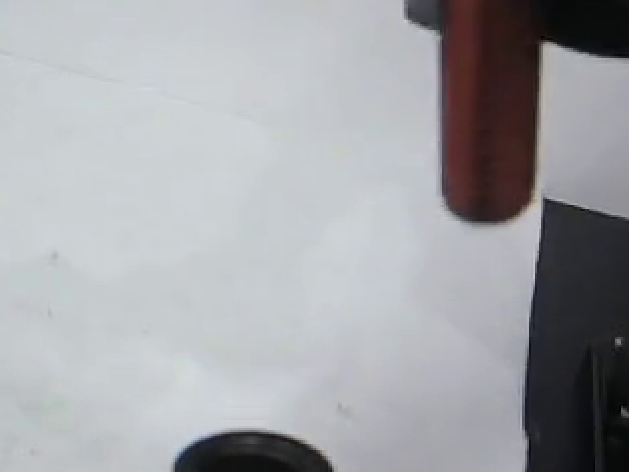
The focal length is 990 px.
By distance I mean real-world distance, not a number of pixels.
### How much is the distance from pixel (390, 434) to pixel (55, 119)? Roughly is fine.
The distance is about 38cm.

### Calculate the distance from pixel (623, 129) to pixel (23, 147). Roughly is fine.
About 40cm, straight-line.

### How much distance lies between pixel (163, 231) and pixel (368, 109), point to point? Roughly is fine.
Just about 23cm.

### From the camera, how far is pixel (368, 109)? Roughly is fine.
73cm or so.

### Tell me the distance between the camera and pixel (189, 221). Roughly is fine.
Looks like 58cm.

